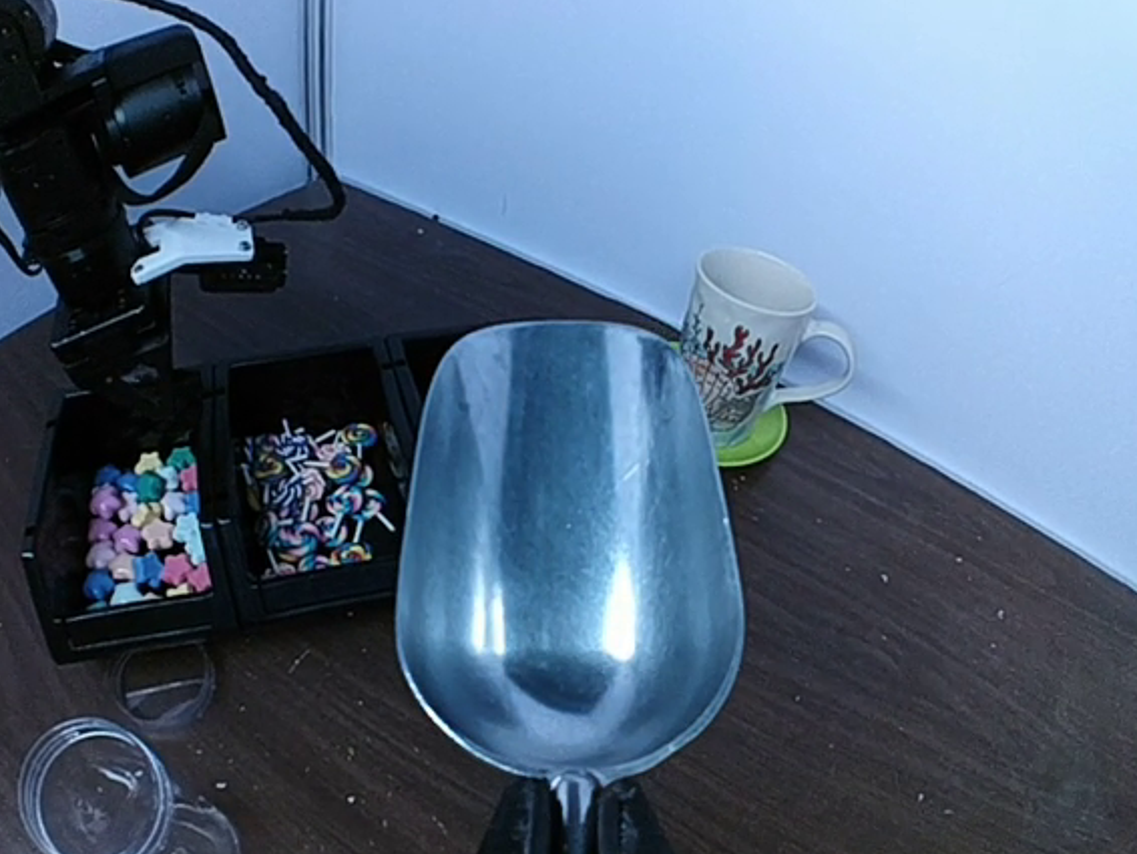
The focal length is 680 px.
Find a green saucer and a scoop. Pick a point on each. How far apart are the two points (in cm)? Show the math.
Green saucer: pixel (766, 437), depth ≈ 53.9 cm
Scoop: pixel (575, 617), depth ≈ 12.4 cm
Difference across the image ≈ 16.6 cm
Depth difference = 53.9 − 12.4 = 41.5 cm
Distance = √(difference across the image² + depth difference²) = √(16.6² + 41.5²) = 44.7 cm
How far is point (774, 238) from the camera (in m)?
0.574
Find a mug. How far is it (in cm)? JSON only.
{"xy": [718, 344], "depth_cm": 46.9}
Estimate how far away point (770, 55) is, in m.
0.485
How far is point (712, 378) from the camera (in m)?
0.490
